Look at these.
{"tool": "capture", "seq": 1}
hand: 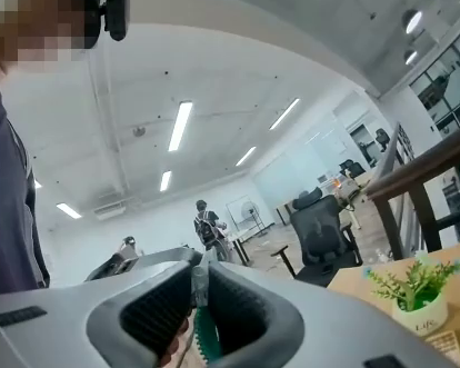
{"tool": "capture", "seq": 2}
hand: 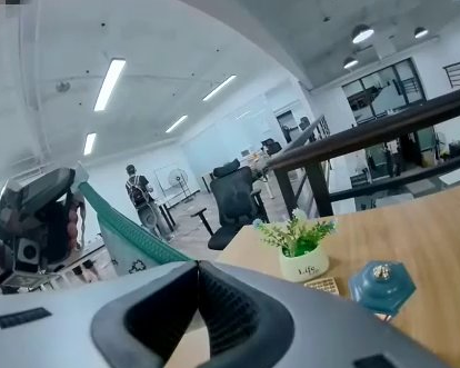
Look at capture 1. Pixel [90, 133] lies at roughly 2.27 m from the camera.
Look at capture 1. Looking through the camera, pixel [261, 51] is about 2.82 m away.
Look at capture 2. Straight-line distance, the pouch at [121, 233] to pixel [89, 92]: 4.04 m.
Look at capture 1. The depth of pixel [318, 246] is 1.49 m.
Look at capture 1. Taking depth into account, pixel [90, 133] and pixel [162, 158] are 2.13 m apart.
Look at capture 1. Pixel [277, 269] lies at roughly 2.73 m from the camera.
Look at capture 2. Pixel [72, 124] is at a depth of 2.86 m.
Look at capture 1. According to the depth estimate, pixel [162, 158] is 4.30 m from the camera.
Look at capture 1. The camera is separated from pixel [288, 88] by 4.24 m.
